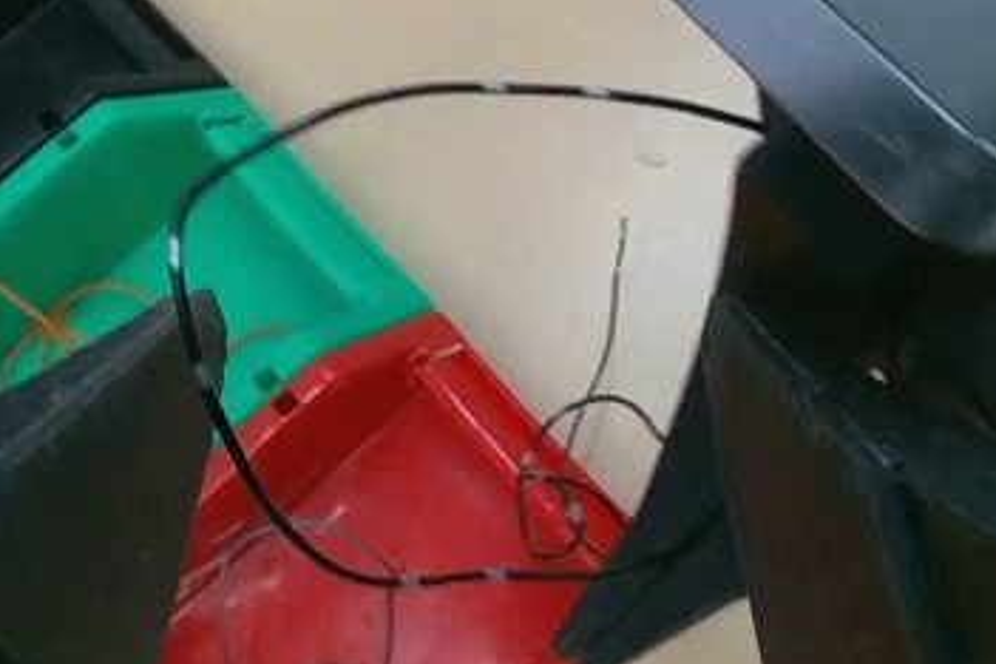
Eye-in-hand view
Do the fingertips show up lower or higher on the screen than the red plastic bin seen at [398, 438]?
higher
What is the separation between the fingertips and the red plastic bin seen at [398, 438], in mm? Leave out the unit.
262
